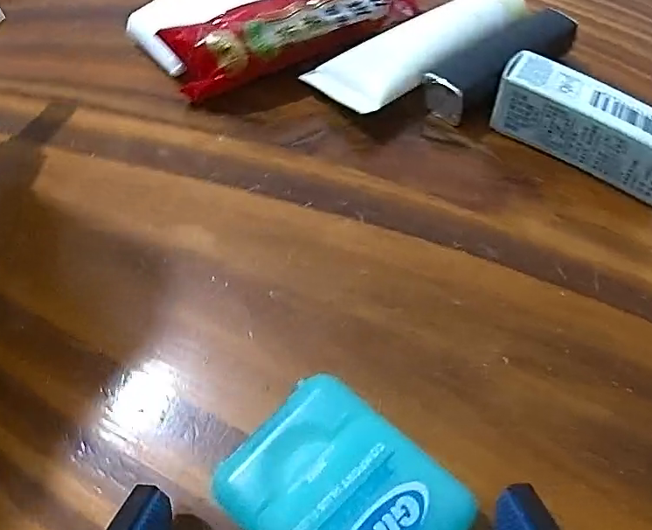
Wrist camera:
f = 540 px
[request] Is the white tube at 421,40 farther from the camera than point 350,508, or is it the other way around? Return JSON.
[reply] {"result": "white tube at 421,40"}
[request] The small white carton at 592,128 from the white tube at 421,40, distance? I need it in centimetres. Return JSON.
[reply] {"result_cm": 7.0}
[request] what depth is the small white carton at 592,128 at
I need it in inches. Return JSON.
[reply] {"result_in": 6.2}
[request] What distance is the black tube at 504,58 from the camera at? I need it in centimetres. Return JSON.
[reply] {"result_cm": 18.0}
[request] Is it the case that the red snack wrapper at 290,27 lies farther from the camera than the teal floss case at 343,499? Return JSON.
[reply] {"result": true}
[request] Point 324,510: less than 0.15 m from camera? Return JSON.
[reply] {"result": true}
